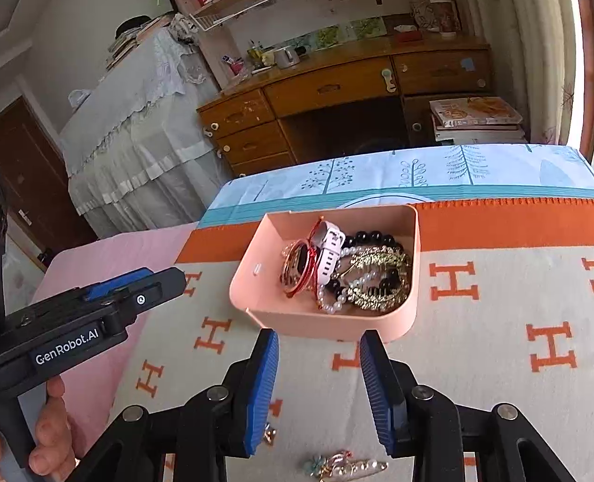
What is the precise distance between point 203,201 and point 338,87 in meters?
0.85

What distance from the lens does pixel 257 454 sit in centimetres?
19.8

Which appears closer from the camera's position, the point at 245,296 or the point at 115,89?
the point at 245,296

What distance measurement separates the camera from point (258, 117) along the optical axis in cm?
111.8

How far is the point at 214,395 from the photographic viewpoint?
0.07 metres

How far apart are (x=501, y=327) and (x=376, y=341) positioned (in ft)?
0.55

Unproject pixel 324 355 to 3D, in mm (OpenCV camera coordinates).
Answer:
(24, 103, 245)

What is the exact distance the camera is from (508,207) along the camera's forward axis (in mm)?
268

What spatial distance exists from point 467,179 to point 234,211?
1.203 feet

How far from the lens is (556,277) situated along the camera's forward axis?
0.19m

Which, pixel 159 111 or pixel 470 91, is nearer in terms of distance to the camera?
pixel 470 91

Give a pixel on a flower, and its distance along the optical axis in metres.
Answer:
(346, 463), 0.168 metres

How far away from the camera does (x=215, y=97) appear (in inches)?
46.40

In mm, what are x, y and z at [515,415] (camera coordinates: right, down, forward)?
(61, 48, 52)

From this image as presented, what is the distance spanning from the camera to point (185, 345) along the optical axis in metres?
0.32

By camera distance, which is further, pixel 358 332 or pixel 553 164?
pixel 553 164

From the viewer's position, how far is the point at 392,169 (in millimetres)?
400

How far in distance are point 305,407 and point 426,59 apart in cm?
100.7
